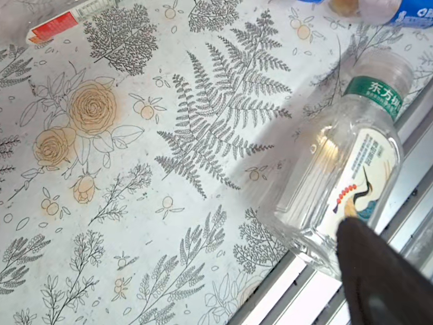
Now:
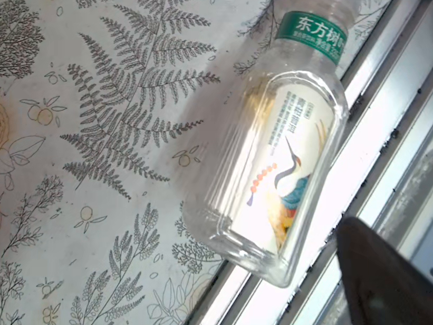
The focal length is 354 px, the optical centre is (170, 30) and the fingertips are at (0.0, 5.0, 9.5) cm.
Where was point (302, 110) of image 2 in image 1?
[375, 150]
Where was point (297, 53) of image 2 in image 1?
[371, 107]
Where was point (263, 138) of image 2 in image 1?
[346, 164]
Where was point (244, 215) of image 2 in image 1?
[327, 219]
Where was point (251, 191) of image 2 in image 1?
[336, 202]
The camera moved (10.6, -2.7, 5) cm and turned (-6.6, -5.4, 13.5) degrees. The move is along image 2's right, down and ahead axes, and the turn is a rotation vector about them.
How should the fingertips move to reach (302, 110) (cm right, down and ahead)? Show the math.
Match in image 1: (375, 150)
Lens distortion: small
Corrected for the turn = (375, 150) rotated by (6.6, 5.4, -13.5) degrees = (435, 56)
Parallax in x = 435 − 302 = 133 px
Pixels from centre = 435 − 170 = 265 px
Depth = (focal length × move right − pixels from centre × move ahead) / parallax = (354 × 10.6 − 265 × 5) / 133 = (3752.4 − 1325) / 133 = 2427.4 / 133 = 18.3 cm
Right of the camera ≈ 6.8 cm
Down from the camera ≈ 3.9 cm
From the fingertips = (right, down, depth) − fingertips = (6.8, 3.9, 18.3) − (0.0, 5.0, 9.5) = (6.8, -1.1, 8.8) cm
Between the fingers? no
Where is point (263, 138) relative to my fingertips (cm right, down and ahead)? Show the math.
Match in image 1: (346, 164)
Lens distortion: small
Corrected for the turn = (346, 164) rotated by (6.6, 5.4, -13.5) degrees = (406, 76)
Parallax in x = 406 − 263 = 143 px
Pixels from centre = 406 − 170 = 236 px
Depth = (focal length × move right − pixels from centre × move ahead) / parallax = (354 × 10.6 − 236 × 5) / 143 = (3752.4 − 1180) / 143 = 2572.4 / 143 = 18.0 cm
Right of the camera ≈ 4.7 cm
Down from the camera ≈ 5.1 cm
From the fingertips = (right, down, depth) − fingertips = (4.7, 5.1, 18.0) − (0.0, 5.0, 9.5) = (4.7, 0.1, 8.5) cm
Between the fingers? no
